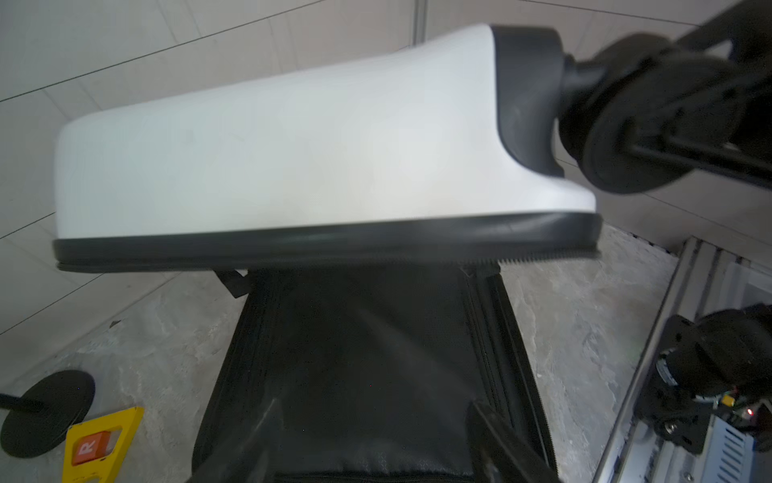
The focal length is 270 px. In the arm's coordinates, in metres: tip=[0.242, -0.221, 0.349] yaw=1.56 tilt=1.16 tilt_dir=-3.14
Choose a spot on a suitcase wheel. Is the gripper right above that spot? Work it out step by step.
Suitcase wheel: pixel (605, 158)
Going straight down, the gripper lands at: (389, 464)
Gap right in the image: about 0.119 m
Gap up in the image: about 0.099 m
Image right, in the arm's axes = (cos(yaw), sin(yaw)) = (cos(1.56), sin(1.56)) = (0.011, 1.000)
Image up, in the arm's axes = (-sin(yaw), cos(yaw)) = (-1.000, 0.011)
Move = gap right * image right + gap up * image up = 0.119 * (0.011, 1.000) + 0.099 * (-1.000, 0.011) = (-0.098, 0.120) m
Target = tip + move = (0.242, -0.221) + (-0.098, 0.120) = (0.144, -0.101) m
Distance to move = sqrt((-0.098)^2 + 0.120^2) = 0.155 m
Lined up (within 0.02 m)? 0.155 >= 0.02, so no
